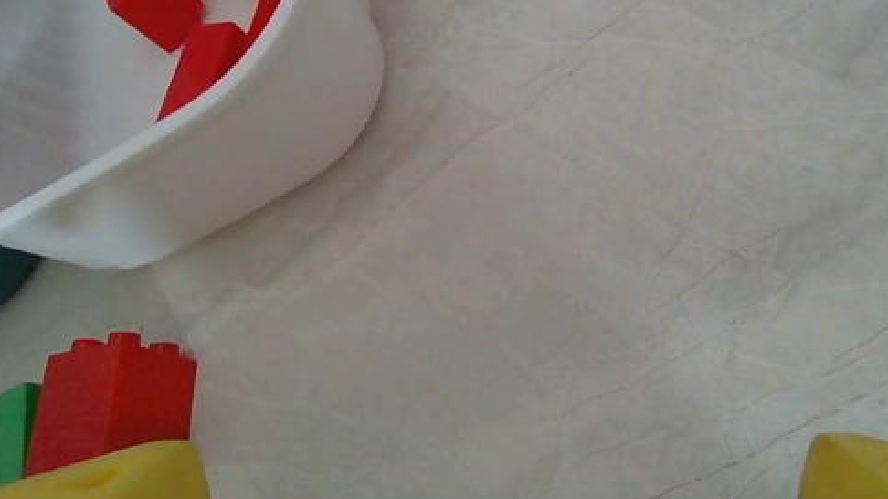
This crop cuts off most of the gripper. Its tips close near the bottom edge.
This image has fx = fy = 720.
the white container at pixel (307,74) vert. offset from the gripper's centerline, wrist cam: 0.6 inches up.
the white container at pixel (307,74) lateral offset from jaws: 2.1 inches to the left.
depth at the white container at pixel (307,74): 8.0 inches.
